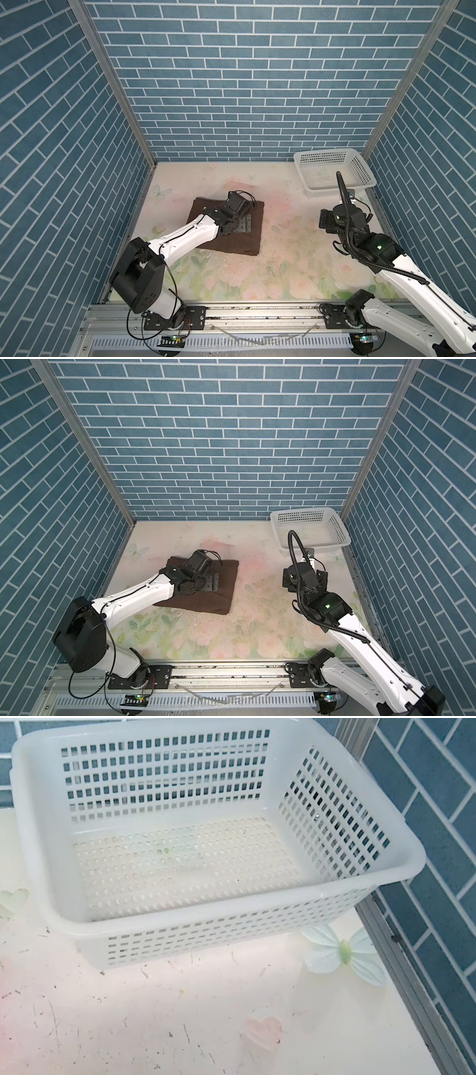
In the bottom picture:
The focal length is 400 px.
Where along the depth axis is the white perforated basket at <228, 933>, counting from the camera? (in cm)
39.7 cm
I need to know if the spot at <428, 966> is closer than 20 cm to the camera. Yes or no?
No
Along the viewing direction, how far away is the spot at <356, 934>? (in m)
0.487 m
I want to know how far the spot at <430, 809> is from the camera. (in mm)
521 mm
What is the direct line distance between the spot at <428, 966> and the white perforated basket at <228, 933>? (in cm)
26.1 cm
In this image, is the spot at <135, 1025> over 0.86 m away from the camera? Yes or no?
No
